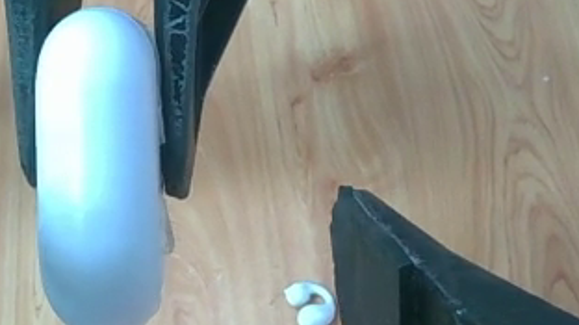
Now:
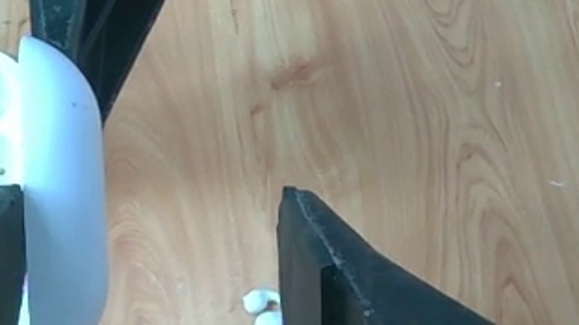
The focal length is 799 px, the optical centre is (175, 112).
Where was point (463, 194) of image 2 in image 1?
[510, 188]
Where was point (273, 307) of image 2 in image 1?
[317, 300]
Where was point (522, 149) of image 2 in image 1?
[572, 144]
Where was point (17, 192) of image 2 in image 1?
moved
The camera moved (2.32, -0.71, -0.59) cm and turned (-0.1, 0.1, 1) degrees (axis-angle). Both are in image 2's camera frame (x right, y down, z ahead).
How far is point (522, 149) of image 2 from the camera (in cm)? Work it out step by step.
Same point in image 1: (572, 144)
Lens distortion: small
With the camera's turn undone = (572, 144) rotated by (0.1, -0.1, -1) degrees = (571, 136)
Shift in x = 571 - 522 = 49 px
Pixels from centre = 571 - 175 = 396 px
Depth = (focal length × move right - pixels from centre × move ahead) / shift = (799 × 2.32 - 396 × (-0.59)) / 49 = (1853.68 - (-233.64)) / 49 = 2087.32 / 49 = 42.6 cm
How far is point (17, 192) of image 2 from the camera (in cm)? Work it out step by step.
Same point in image 1: it moved, so can't triangulate
Estimated depth ≈ 14.2 cm
